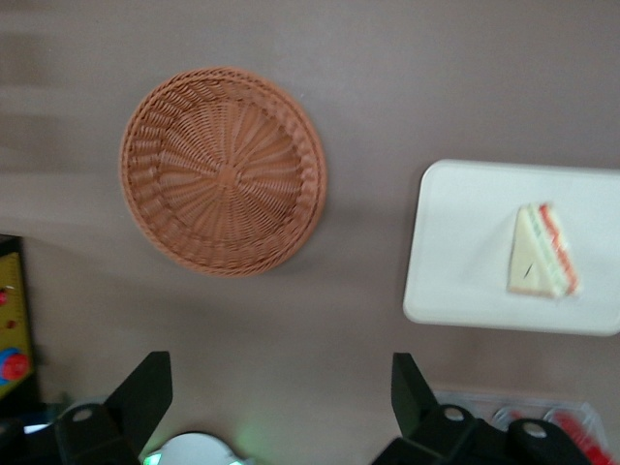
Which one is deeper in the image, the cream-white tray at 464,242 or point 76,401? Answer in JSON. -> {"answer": "point 76,401"}
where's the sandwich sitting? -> The sandwich is on the white rectangular tray at the right.
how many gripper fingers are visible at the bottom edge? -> two
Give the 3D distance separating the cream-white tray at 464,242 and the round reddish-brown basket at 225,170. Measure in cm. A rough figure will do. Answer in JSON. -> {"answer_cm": 39}
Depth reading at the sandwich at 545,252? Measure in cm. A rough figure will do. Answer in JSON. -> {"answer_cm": 53}
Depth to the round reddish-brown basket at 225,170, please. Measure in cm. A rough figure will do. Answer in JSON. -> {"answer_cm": 56}
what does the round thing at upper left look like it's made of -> woven wicker or rattan
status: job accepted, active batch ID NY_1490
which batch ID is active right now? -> NY_1490
